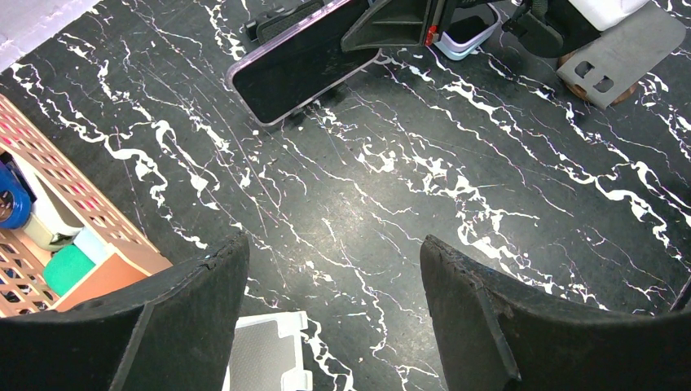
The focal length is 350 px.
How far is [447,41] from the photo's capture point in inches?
15.68

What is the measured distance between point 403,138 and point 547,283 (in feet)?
0.69

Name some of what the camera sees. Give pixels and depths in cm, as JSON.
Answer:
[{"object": "phone", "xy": [301, 59], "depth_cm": 33.0}]

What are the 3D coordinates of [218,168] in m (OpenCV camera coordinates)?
(-0.127, -0.033, 0.372)

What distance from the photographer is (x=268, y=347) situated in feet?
0.93

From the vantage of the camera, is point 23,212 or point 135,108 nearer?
point 23,212

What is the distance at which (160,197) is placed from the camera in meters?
0.36

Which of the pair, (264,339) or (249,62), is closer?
(264,339)

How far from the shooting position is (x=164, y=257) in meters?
0.34

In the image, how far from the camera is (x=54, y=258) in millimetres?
316

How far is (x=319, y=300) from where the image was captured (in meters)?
0.34

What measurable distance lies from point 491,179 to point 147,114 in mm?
383

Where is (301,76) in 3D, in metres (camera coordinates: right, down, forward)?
(-0.036, -0.120, 0.343)

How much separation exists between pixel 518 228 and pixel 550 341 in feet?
1.14

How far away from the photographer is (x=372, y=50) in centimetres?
37.2

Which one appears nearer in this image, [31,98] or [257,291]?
[257,291]

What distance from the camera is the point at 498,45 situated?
425 mm

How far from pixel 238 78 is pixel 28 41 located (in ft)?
0.94
